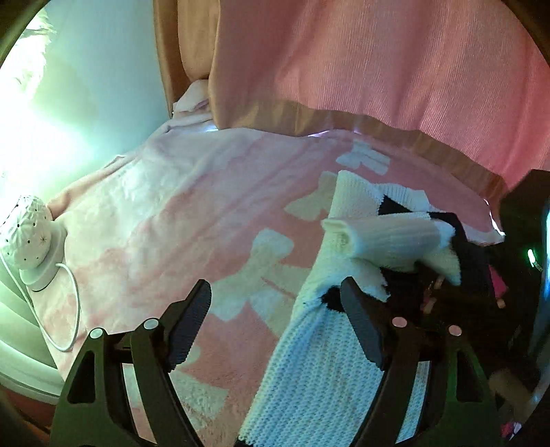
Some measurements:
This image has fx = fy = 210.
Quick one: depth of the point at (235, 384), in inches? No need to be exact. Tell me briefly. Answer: Around 6in.
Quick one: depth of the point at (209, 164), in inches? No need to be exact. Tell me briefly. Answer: Around 13in.
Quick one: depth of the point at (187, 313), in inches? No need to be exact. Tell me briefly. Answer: Around 3in.
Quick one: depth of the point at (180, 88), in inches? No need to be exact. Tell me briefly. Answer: Around 15in.
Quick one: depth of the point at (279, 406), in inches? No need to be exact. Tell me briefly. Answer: Around 4in.
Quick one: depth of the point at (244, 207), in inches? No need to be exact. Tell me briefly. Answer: Around 11in.
